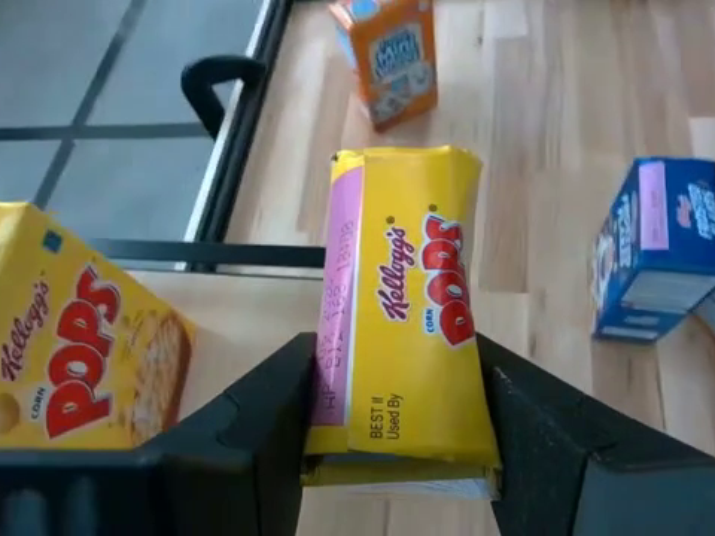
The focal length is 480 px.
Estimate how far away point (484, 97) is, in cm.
47.7
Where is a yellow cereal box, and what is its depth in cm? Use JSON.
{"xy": [401, 426], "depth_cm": 7.9}
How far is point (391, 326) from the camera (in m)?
0.086
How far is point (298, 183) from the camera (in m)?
0.480
